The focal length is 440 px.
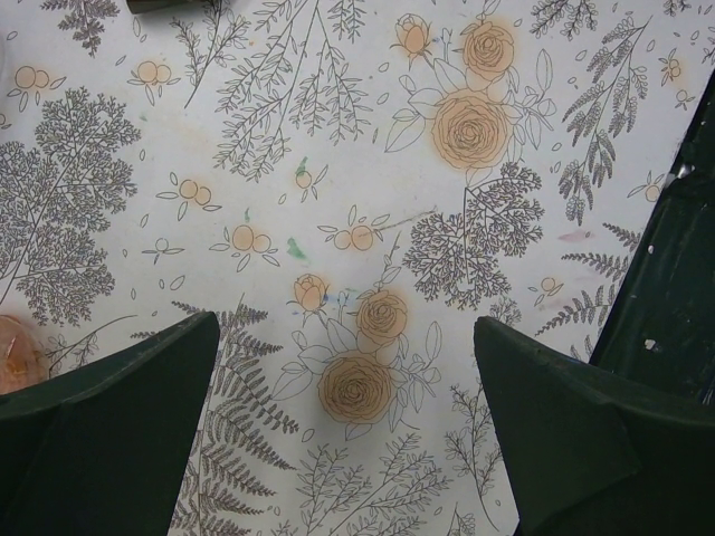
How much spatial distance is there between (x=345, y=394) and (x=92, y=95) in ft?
0.65

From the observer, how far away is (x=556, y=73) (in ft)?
0.73

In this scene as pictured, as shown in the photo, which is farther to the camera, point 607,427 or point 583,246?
point 583,246

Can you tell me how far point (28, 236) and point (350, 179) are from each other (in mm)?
166

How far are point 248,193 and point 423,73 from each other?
10.8 centimetres

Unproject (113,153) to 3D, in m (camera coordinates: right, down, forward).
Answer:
(-0.118, -0.060, 0.219)

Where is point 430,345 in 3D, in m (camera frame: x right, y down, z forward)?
(0.043, 0.039, 0.232)

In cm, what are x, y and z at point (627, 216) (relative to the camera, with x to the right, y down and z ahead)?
(14.8, -3.0, 23.0)

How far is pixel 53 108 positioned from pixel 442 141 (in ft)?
0.64

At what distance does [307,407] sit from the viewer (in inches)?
9.17

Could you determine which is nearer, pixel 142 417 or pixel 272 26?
pixel 142 417

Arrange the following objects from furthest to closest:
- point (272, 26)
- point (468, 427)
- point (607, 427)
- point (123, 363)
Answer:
point (468, 427) → point (272, 26) → point (123, 363) → point (607, 427)

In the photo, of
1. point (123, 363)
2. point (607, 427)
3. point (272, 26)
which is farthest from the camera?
point (272, 26)

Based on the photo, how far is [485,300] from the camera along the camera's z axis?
9.11 inches

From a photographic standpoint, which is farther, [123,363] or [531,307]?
[531,307]

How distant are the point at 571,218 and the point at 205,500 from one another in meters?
0.25

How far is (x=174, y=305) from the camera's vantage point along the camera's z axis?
226 mm

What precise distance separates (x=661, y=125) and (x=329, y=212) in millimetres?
180

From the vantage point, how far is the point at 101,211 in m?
0.22

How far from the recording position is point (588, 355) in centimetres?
23.6

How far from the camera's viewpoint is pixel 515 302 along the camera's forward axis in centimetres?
23.2

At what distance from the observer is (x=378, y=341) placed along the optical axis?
0.758ft

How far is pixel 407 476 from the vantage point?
23.8 cm
